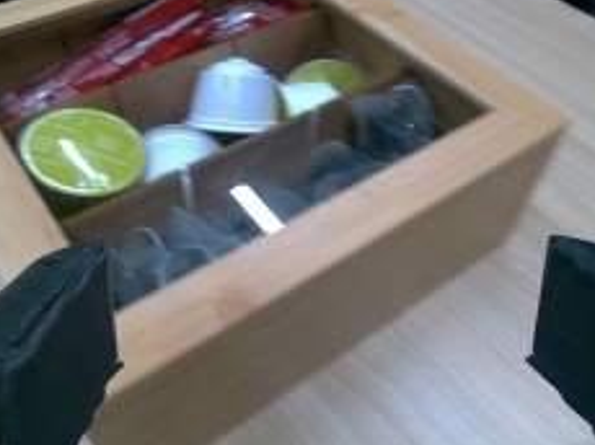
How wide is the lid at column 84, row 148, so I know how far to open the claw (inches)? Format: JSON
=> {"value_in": 2.0}
